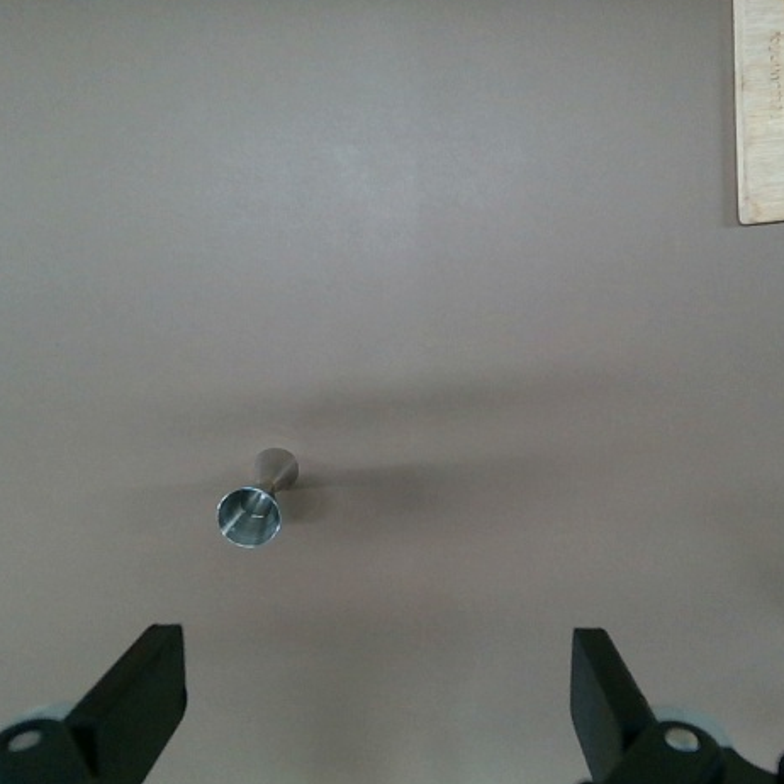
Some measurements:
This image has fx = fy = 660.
lateral gap to the jigger at (x=250, y=516) (metres; use signs: + is left) = 0.124
the jigger at (x=250, y=516) distance along gripper axis (metres) = 0.338
